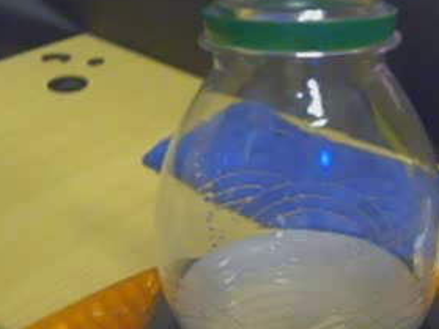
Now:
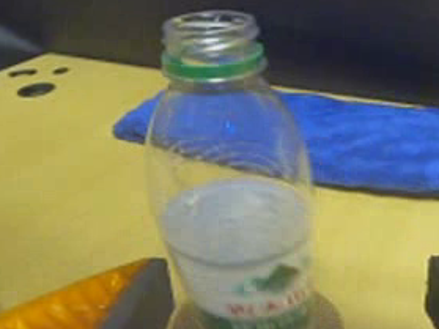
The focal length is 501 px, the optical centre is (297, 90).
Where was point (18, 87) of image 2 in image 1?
[49, 76]
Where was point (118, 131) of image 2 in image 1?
[155, 172]
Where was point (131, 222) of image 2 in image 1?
hidden
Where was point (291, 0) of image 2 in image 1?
hidden
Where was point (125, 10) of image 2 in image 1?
[180, 22]
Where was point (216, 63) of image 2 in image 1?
moved
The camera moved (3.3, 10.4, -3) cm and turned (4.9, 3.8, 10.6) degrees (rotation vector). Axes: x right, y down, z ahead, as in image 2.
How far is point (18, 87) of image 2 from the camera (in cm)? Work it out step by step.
Same point in image 1: (49, 76)
Lens distortion: too large to triangulate
Estimated depth ≈ 59.4 cm
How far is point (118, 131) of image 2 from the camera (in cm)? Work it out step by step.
Same point in image 1: (155, 172)
Lens distortion: too large to triangulate
Estimated depth ≈ 45.8 cm
